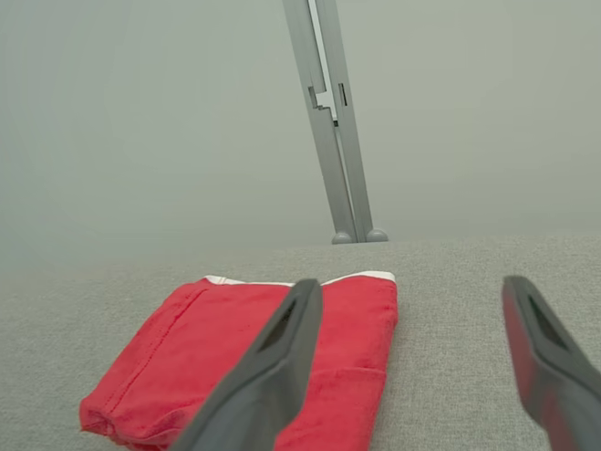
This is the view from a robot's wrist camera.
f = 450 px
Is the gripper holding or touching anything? There's nothing held between its fingers, though from this view it's hard to tell whether the left one touches the fabric.
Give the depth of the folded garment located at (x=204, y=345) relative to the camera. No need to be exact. Around 0.29 meters.
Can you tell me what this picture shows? A robot gripper's two grey fingers are in front of a folded red piece of fabric with a white edge, lying on a grey textured surface, with a metal frame standing behind it against a pale background.
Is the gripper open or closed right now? It's open.
